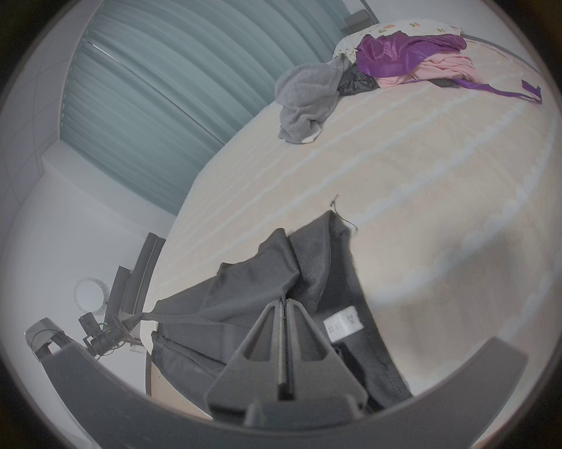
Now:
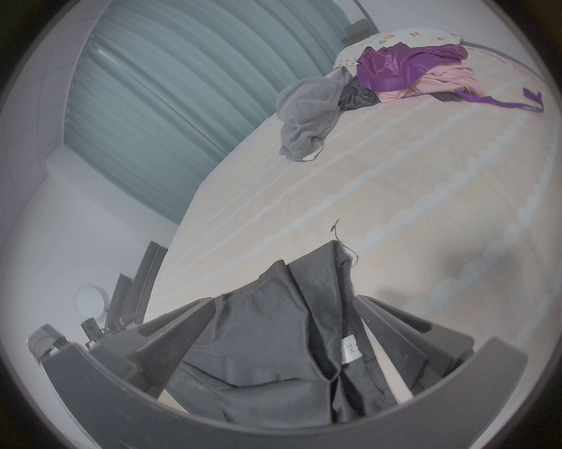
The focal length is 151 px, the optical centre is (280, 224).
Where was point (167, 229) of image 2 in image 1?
[165, 221]
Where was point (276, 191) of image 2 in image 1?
[275, 173]
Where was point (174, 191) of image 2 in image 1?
[172, 182]
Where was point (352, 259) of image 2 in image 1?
[350, 230]
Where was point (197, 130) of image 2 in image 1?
[195, 119]
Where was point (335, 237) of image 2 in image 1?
[334, 210]
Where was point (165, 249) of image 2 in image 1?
[163, 240]
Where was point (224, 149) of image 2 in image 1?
[222, 140]
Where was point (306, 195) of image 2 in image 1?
[305, 174]
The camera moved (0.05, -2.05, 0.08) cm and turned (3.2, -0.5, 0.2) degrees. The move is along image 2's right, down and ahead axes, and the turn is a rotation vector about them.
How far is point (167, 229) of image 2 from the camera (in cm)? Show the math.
In image 1: (165, 221)
Lens distortion: too large to triangulate
Depth ≈ 214.5 cm
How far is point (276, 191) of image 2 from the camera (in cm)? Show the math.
In image 1: (275, 173)
Lens distortion: small
Without the rotation = (275, 173) rotated by (-3.2, 0.5, -0.2) degrees = (276, 182)
Shift in y = 182 - 191 = -9 px, too small to triangulate
Depth ≈ 30.6 cm
